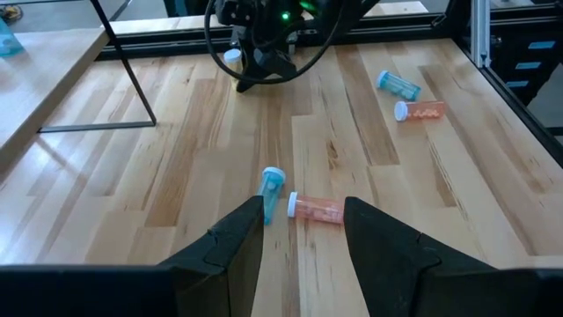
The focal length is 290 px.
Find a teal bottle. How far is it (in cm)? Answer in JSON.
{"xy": [274, 187], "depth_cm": 32.5}
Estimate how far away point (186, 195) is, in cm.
34.1
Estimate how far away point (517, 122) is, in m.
0.38
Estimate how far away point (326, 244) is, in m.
0.29
